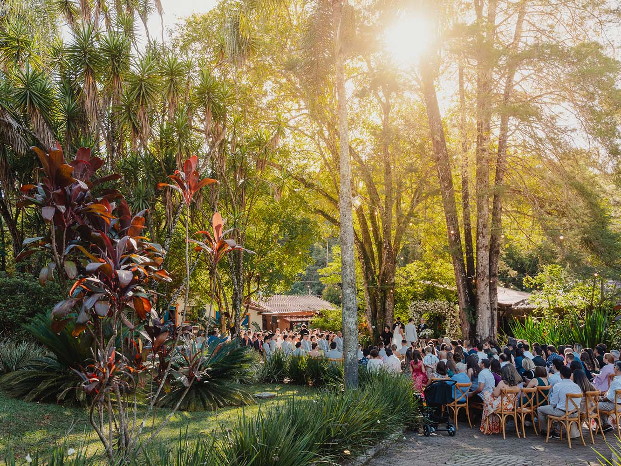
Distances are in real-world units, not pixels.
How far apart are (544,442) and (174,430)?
20.8 feet

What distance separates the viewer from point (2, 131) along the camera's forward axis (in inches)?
531

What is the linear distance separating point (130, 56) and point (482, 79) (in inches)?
422

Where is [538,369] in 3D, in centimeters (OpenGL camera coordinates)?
(435, -261, -884)

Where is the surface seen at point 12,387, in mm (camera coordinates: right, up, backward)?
(-5351, -2773, -8473)

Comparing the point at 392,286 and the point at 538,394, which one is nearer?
the point at 538,394

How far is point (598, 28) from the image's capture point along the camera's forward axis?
1479 cm

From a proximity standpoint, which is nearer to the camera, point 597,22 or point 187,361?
point 187,361

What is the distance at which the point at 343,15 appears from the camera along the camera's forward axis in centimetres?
1108

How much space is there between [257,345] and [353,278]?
342 inches

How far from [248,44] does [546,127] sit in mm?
10018

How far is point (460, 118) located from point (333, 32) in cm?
651

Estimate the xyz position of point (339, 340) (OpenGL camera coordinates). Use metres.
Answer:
(0.95, -3.46, -15.03)

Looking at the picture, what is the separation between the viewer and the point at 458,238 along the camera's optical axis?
15.9m

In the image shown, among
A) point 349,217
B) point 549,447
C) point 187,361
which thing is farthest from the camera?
point 349,217

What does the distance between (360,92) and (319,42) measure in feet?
12.3

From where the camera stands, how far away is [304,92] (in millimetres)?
18178

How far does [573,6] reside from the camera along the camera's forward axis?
14.8 meters

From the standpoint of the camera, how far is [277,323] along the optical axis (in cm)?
4462

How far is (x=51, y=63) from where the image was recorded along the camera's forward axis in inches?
629

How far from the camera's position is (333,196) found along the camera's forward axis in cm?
2227

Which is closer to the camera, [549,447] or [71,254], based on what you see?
[71,254]

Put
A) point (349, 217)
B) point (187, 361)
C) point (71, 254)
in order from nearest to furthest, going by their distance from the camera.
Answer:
point (71, 254) → point (187, 361) → point (349, 217)
